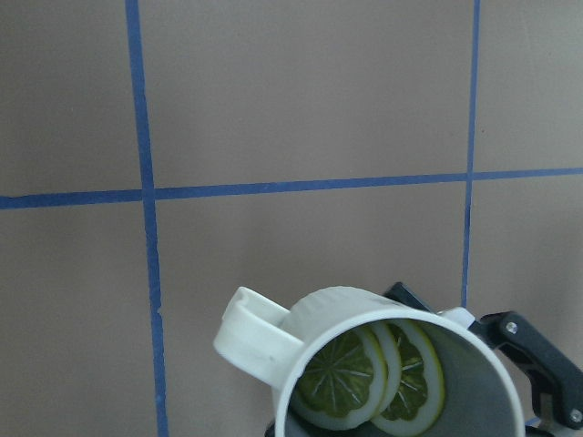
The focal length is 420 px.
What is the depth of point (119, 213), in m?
0.350
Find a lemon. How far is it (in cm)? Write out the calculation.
Position in the image: (339, 391)
Opposite edges: (302, 417), (383, 354)
Size in pixels = √((383 - 302)² + (417 - 354)²) = 103 px
Physical size ≈ 5.0 cm
Distance = focal length × physical size / size in pixels = 420 × 5.0 / 103 = 20.4 cm
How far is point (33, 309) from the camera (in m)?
0.328
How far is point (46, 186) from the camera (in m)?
0.322
